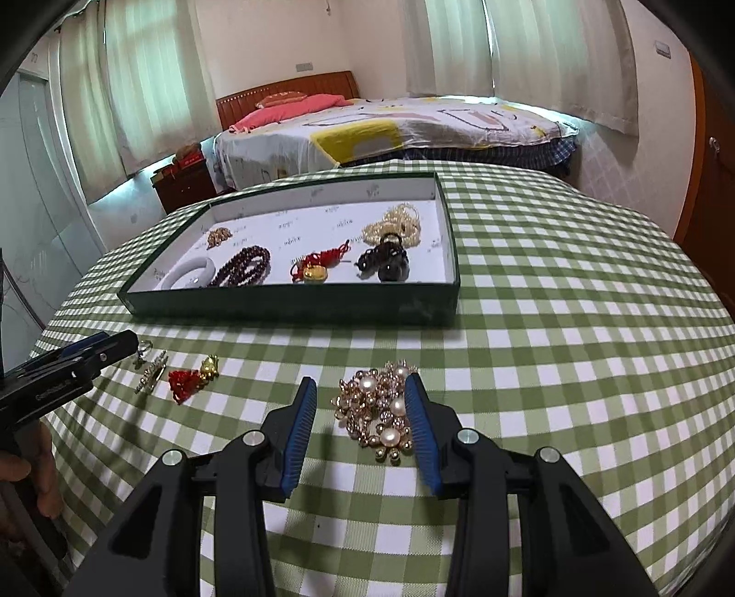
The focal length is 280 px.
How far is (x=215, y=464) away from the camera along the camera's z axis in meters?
0.069

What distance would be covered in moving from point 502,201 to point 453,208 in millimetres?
76

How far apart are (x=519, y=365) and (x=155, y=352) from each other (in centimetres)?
27.7

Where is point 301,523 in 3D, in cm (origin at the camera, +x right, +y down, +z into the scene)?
(-2.6, 9.6, 10.2)

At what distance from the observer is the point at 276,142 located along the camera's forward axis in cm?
64.5

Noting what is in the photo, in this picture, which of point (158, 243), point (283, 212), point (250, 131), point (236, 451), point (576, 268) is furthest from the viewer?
point (250, 131)

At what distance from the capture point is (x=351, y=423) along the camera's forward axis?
13.5 cm

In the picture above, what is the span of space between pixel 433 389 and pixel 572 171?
1.700 metres

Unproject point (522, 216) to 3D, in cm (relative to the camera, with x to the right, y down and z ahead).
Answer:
(18.7, -11.3, 26.7)

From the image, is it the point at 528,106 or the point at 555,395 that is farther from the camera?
the point at 528,106

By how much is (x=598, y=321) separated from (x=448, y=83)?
1970mm

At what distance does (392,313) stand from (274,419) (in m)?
0.105

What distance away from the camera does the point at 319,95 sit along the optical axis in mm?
1763

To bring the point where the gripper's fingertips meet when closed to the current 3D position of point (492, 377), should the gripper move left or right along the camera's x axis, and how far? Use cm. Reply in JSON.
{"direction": "right", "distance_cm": 7.4}

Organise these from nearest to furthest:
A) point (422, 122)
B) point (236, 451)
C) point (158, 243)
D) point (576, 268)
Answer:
point (236, 451) < point (576, 268) < point (158, 243) < point (422, 122)

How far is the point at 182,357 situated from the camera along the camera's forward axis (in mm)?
189

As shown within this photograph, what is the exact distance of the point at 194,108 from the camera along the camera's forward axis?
152.9cm

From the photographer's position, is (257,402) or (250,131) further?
(250,131)

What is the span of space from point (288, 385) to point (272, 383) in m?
0.011

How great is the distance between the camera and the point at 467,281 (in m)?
0.201

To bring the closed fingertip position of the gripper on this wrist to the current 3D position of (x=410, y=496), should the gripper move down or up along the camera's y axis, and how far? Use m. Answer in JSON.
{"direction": "down", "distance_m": 0.045}

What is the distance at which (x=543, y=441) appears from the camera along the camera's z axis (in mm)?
109

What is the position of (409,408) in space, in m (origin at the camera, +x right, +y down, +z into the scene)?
(0.021, 0.038, 0.109)

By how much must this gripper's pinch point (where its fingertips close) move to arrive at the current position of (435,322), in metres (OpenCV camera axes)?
(0.047, -0.032, 0.043)

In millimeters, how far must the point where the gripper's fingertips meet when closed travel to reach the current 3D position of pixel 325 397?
30

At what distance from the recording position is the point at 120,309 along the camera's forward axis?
0.866 ft

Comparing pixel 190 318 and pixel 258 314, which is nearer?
pixel 258 314
